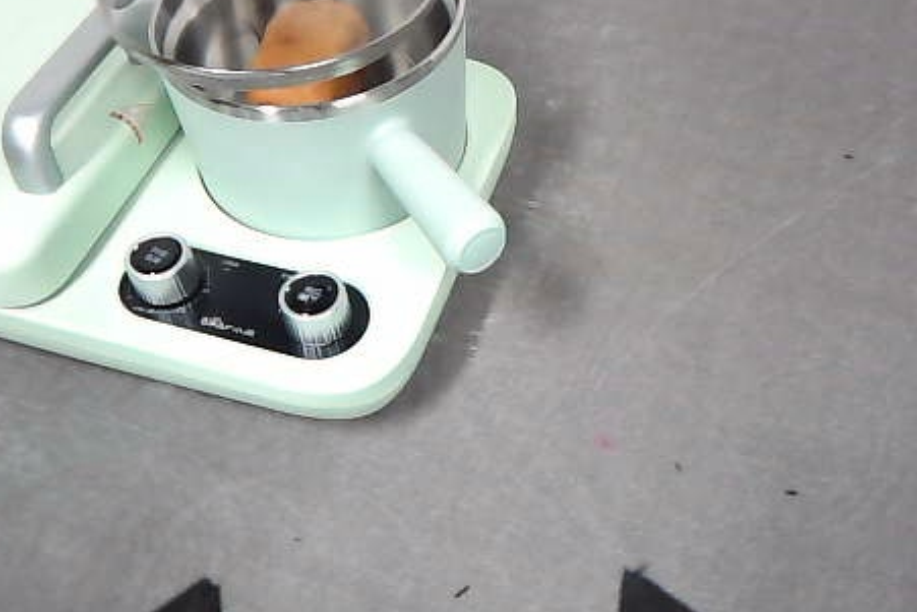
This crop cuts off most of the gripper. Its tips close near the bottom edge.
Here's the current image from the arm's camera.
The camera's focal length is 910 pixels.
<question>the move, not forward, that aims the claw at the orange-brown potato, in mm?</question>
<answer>47 mm to the left and 73 mm up.</answer>
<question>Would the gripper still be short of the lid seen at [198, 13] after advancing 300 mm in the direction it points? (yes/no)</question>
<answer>Yes.</answer>
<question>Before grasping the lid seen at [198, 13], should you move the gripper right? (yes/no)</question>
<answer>No.</answer>
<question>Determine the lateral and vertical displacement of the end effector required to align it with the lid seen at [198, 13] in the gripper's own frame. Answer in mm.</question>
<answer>113 mm to the left and 80 mm up.</answer>
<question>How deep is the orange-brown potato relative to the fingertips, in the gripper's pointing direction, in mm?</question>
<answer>Approximately 383 mm.</answer>
